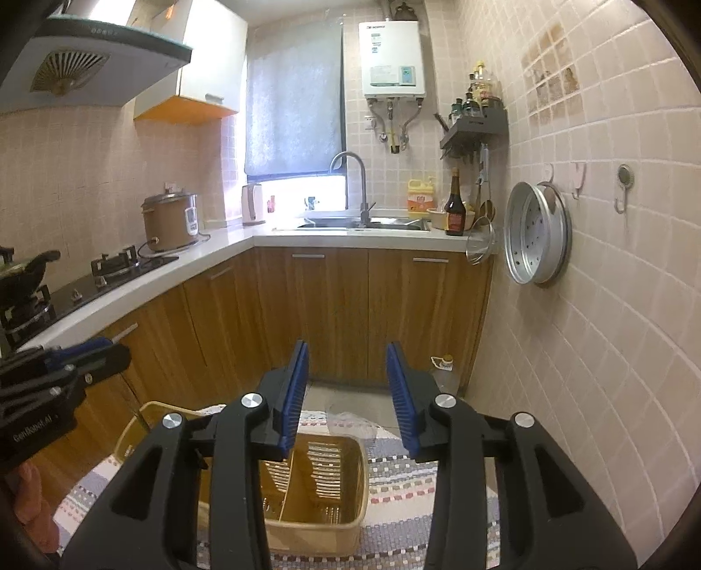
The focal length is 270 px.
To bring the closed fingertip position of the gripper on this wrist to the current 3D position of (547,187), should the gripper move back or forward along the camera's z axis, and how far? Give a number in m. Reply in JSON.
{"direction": "forward", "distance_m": 0.324}

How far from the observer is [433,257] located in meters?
1.006

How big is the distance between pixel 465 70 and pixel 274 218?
1444 millimetres

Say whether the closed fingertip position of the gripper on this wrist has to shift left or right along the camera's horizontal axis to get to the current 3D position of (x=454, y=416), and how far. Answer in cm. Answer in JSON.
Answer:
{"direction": "right", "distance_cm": 3.1}

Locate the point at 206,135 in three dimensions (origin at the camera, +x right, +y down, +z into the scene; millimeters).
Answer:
(-878, -921, 1297)

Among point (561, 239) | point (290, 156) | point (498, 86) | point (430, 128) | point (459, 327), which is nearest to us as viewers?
point (561, 239)

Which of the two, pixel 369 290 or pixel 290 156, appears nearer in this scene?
pixel 369 290

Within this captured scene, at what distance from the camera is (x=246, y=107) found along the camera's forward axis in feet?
4.653

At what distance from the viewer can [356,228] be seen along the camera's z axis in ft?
3.966

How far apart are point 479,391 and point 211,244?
129.9 cm

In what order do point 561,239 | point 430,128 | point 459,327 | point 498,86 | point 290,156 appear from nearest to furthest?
point 561,239
point 498,86
point 459,327
point 430,128
point 290,156

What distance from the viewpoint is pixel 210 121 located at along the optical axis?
4.077ft

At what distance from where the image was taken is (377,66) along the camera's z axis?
3.601 feet

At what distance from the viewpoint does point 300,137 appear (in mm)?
1453

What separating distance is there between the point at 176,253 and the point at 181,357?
40.9cm

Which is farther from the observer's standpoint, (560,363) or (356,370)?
(356,370)

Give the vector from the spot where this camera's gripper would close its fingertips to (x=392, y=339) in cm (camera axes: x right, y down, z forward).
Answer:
(18.9, 20.4, 105.6)

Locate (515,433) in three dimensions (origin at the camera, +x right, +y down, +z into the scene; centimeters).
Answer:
(4.9, 4.4, 6.0)

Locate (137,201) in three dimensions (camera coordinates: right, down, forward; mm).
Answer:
(-1050, -419, 981)

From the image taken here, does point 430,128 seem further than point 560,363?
Yes

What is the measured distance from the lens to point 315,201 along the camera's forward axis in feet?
5.309

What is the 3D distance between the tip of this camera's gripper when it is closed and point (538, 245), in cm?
68.2

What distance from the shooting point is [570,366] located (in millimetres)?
398

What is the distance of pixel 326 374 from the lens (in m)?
1.342

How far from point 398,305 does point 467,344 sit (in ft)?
1.233

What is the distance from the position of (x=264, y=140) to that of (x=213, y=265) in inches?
41.65

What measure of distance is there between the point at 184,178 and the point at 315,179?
81.9 centimetres
